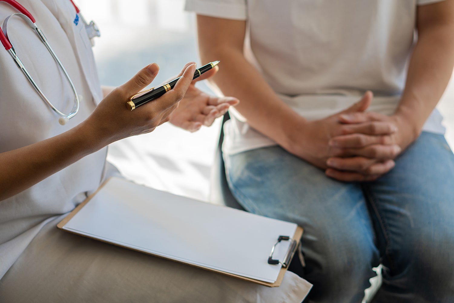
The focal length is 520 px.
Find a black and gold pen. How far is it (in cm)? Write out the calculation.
Location: (163, 88)
Opposite edges: (126, 105), (218, 61)
Apparent span = √((218 − 126)² + (105 − 61)²) = 102 px
Real span ≈ 11.9 cm
Depth = focal length × real span / apparent span = 520 × 11.9 / 102 = 60.7 cm
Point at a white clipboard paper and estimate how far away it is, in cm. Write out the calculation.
Location: (183, 230)
Opposite edges: (78, 206), (292, 254)
Apparent span = √((292 − 78)² + (254 − 206)²) = 219 px
Real span ≈ 29.8 cm
Depth = focal length × real span / apparent span = 520 × 29.8 / 219 = 70.8 cm
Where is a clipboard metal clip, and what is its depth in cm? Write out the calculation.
Location: (287, 254)
Opposite edges: (275, 264), (291, 239)
Apparent span = √((291 − 275)² + (264 − 239)²) = 30 px
Real span ≈ 3.9 cm
Depth = focal length × real span / apparent span = 520 × 3.9 / 30 = 67.6 cm
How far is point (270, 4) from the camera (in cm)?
88.5
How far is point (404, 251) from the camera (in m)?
0.763
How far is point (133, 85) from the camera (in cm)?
58.8
